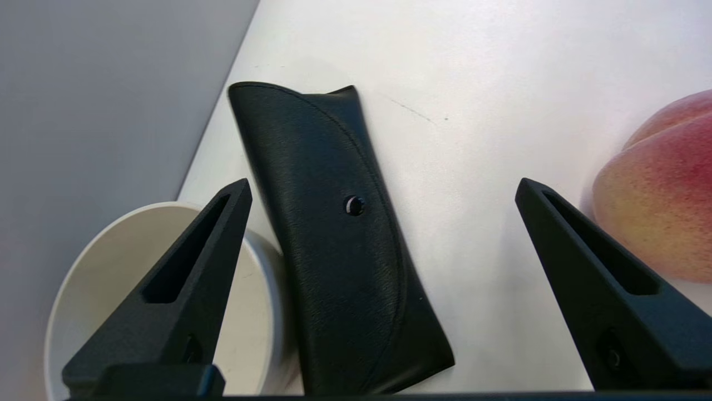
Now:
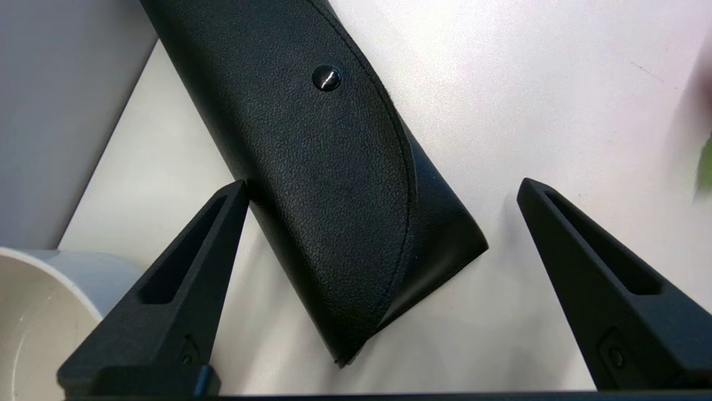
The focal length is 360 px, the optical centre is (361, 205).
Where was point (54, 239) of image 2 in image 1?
hidden
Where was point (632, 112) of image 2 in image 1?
hidden
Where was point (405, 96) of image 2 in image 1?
hidden
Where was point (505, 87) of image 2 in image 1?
[435, 224]
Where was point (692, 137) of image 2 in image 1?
hidden
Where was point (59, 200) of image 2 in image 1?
hidden
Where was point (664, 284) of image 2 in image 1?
on the gripper
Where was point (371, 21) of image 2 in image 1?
hidden
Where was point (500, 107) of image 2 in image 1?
[433, 241]
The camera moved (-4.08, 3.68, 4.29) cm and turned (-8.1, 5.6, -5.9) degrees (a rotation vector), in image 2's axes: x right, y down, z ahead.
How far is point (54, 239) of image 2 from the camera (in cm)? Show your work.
Match in image 1: hidden, so can't triangulate
Depth ≈ 17.2 cm
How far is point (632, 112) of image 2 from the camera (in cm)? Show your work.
Match in image 1: hidden, so can't triangulate
Depth ≈ 14.6 cm
